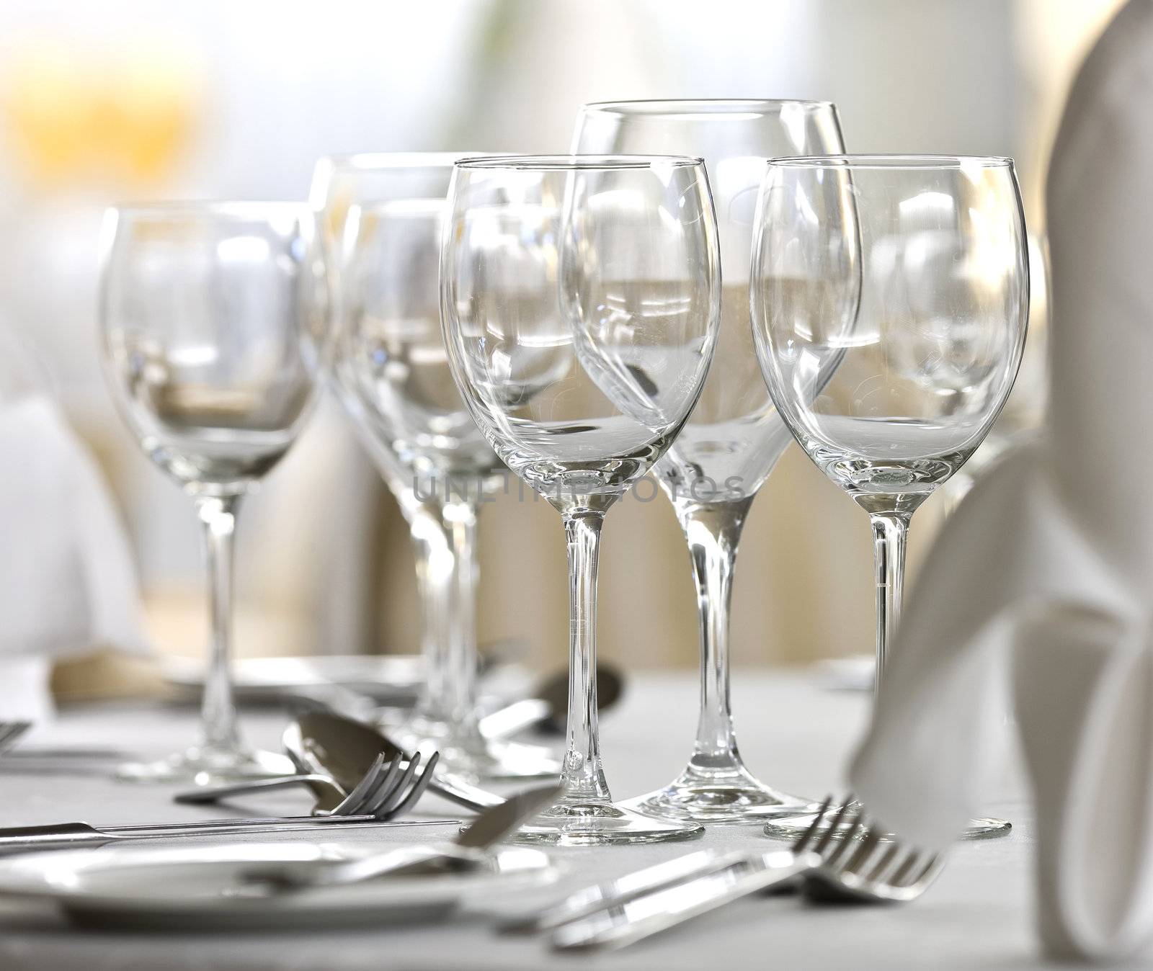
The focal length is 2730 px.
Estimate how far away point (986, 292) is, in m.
0.71
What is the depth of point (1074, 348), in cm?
61.9
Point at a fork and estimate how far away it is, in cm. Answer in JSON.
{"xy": [764, 872], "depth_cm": 63.7}
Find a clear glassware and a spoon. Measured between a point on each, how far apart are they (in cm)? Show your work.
Clear glassware: at (723, 405), depth ≈ 80.5 cm
Spoon: at (359, 755), depth ≈ 82.9 cm
Gap across the image ≈ 15.2 cm
Depth gap = 82.9 − 80.5 = 2.4 cm
Straight-line distance = √(gap across the image² + depth gap²) = √(15.2² + 2.4²) = 15.4 cm
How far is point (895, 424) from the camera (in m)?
0.73
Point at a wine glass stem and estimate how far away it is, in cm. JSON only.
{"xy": [584, 661], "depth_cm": 74.6}
